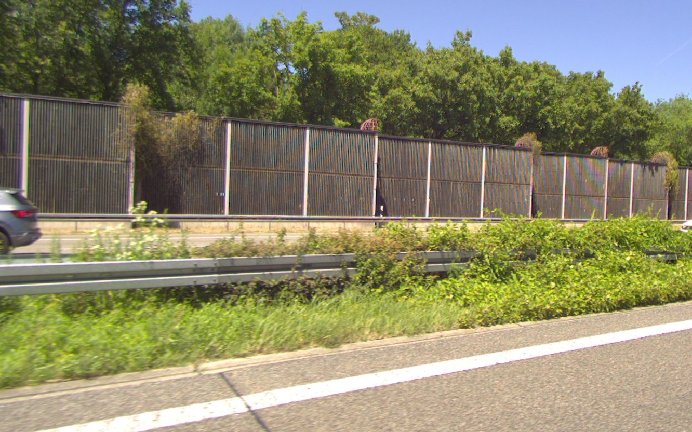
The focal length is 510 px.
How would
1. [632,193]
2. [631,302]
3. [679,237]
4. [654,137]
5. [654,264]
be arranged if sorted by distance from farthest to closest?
[654,137] → [632,193] → [679,237] → [654,264] → [631,302]

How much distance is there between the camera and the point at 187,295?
6.56 metres

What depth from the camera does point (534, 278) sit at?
790 centimetres

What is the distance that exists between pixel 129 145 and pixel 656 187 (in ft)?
131

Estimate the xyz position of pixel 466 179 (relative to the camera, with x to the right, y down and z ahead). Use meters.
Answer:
(7.91, -2.27, 32.73)

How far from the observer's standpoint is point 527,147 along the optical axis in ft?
112

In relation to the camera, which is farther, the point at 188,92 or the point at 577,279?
the point at 188,92

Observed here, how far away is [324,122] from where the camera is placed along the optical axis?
31458 mm

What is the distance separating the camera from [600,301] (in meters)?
7.38

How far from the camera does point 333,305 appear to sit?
671 centimetres

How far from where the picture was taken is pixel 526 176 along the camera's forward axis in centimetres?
3401

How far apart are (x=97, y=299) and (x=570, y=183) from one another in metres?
36.8

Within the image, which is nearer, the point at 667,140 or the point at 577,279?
the point at 577,279

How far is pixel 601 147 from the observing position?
124 ft

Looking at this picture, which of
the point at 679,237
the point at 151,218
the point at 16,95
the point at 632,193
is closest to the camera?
the point at 151,218

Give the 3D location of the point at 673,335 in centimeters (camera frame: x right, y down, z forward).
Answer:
(383, 135, 562)

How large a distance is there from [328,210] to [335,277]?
21422 mm

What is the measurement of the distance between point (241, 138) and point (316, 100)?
4.99m

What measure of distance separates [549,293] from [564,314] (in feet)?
1.30

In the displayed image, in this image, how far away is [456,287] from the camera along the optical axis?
728 centimetres

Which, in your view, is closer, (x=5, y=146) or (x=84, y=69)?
(x=5, y=146)

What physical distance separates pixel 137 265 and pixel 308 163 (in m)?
22.3

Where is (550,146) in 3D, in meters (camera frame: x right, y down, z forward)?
(16.54, -5.41, 39.66)
